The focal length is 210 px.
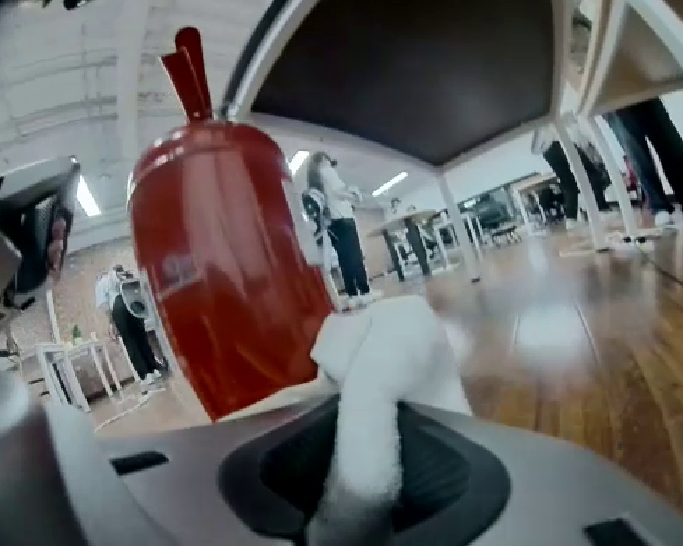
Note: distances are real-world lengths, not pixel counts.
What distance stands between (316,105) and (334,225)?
4.497ft

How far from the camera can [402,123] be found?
2.160 feet

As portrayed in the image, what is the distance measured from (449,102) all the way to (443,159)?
540 mm

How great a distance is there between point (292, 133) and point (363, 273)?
149.9 centimetres

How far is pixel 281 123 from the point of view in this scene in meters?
0.494

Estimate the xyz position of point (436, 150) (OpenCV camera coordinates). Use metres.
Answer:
(0.452, -0.622, 0.912)

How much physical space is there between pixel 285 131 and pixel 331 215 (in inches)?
53.15

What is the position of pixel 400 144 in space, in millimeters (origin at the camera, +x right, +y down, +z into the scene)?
(233, -548, 804)

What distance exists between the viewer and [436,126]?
706mm

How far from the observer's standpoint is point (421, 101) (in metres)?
0.544

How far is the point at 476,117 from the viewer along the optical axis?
2.165ft

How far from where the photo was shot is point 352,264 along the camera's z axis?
1.897m

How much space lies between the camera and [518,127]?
72.9 centimetres

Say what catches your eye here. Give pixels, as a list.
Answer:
- cloth (382, 379)

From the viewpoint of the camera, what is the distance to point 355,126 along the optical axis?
62.5cm
